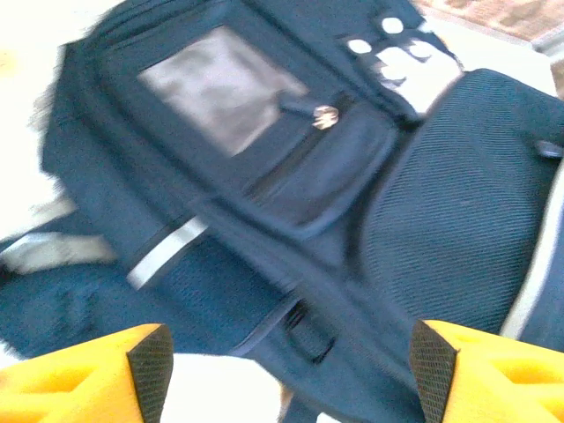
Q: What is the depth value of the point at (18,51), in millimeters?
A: Approximately 224 mm.
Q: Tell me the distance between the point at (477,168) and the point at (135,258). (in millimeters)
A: Approximately 223 mm.
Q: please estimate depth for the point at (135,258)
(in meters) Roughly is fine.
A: Approximately 0.19 m.
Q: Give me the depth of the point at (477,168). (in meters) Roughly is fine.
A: Approximately 0.23 m.
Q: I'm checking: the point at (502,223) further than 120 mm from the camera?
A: Yes.
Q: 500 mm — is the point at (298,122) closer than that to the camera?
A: Yes.
